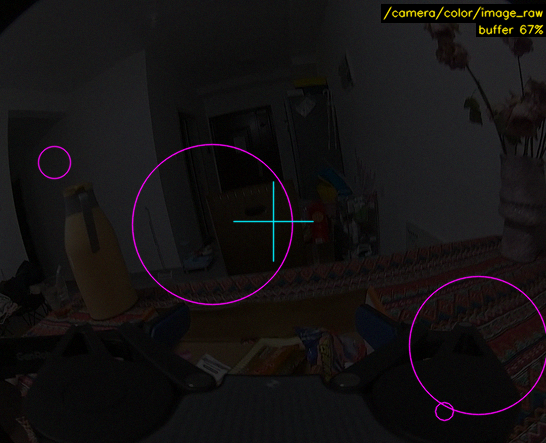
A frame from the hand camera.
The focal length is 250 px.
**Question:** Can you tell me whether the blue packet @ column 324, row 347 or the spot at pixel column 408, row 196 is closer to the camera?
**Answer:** blue packet @ column 324, row 347

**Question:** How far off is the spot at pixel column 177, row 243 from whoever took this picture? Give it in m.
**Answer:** 2.76

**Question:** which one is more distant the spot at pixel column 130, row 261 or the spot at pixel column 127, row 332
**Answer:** spot at pixel column 130, row 261

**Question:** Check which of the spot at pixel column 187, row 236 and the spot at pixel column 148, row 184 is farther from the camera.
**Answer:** spot at pixel column 187, row 236

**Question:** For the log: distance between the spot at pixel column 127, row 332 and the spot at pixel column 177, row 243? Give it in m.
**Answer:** 2.88

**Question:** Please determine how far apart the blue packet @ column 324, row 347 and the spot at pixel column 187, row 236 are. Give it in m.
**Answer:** 3.05

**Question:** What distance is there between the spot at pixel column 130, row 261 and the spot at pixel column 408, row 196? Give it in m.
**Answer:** 2.99

